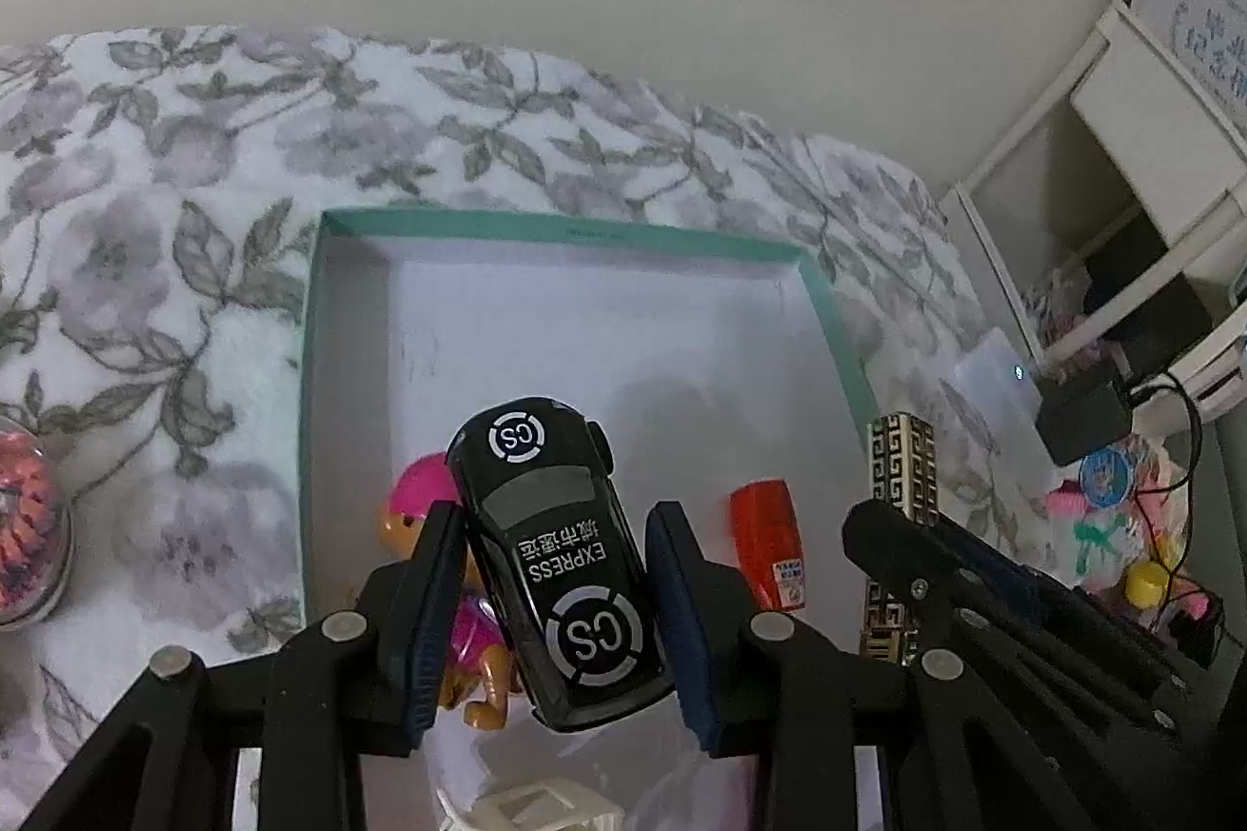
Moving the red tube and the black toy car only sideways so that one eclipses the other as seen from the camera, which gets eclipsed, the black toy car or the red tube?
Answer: the red tube
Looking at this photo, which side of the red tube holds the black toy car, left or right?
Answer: left
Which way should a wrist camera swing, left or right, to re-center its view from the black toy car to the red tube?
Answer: right
